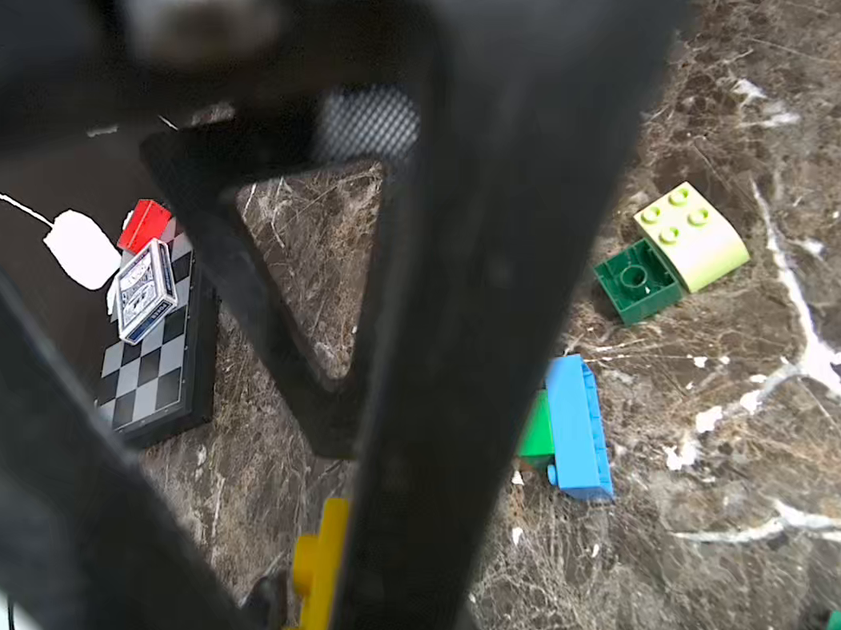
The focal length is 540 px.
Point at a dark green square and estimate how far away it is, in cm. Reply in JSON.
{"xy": [636, 277], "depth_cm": 30.1}
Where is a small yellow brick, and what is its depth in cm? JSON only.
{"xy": [684, 228], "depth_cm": 29.2}
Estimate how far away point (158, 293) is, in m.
0.533
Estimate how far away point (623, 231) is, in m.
0.332
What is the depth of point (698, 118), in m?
0.332
